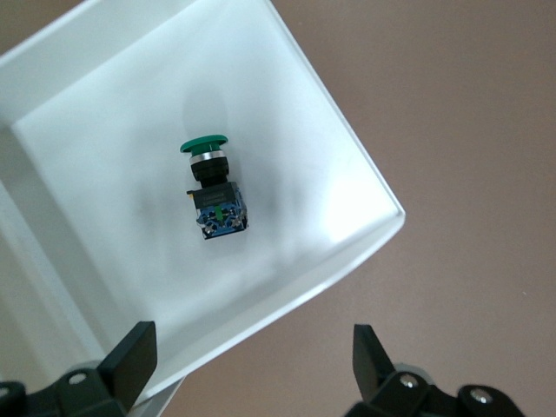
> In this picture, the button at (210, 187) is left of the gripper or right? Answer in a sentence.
Relative to the gripper, the button at (210, 187) is on the left.
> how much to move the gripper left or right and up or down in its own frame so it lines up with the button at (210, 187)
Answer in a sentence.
It's 1.7 in to the left and 2.6 in up in the gripper's frame.
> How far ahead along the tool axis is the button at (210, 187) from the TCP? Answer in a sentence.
Along the gripper's pointing direction, the button at (210, 187) lies ahead of the fingertips by 4.4 in.
